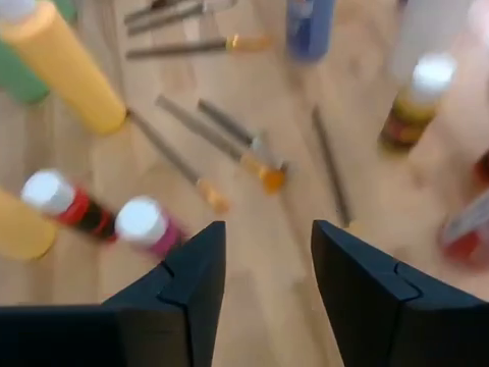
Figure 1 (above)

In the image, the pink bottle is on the left.
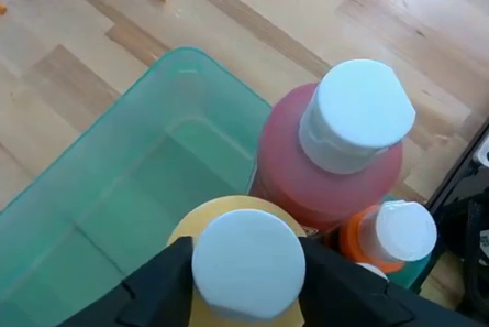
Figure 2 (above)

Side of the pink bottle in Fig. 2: right.
